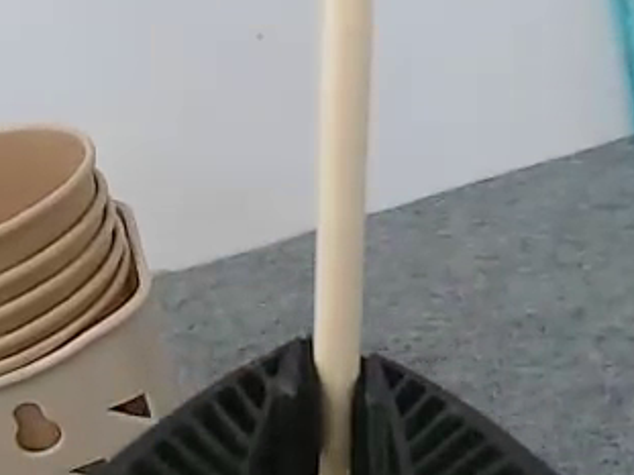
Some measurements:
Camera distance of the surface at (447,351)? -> 41.8 cm
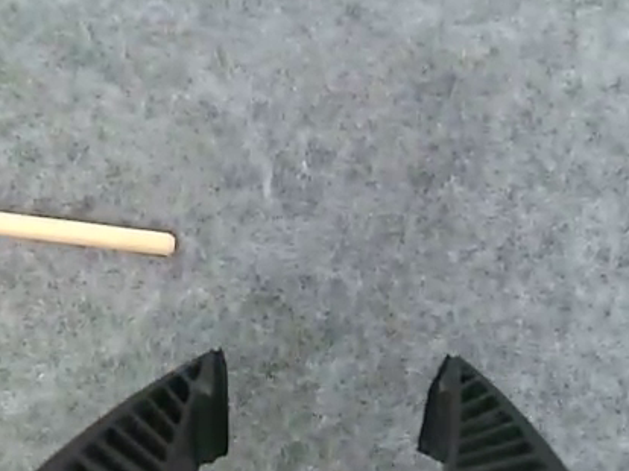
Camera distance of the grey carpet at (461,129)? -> 18.9 cm
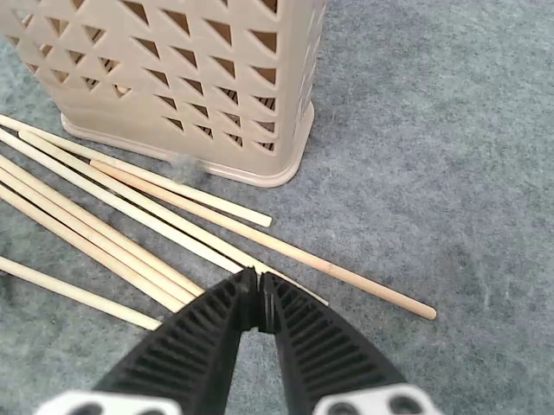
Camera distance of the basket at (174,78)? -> 16.0 cm
